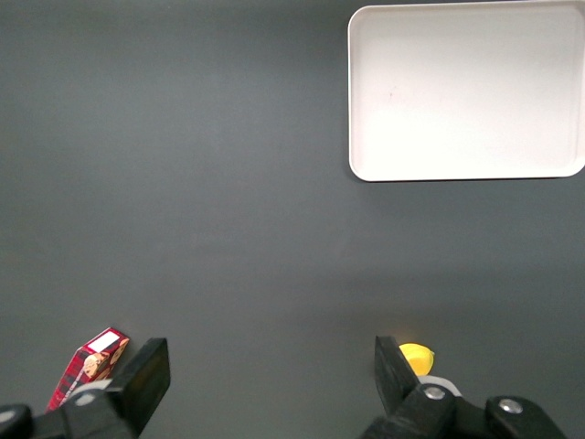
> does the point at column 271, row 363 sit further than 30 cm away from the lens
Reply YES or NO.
YES
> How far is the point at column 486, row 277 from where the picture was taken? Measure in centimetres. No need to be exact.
60 cm.
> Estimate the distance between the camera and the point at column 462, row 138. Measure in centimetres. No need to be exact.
Somewhere near 56 cm.
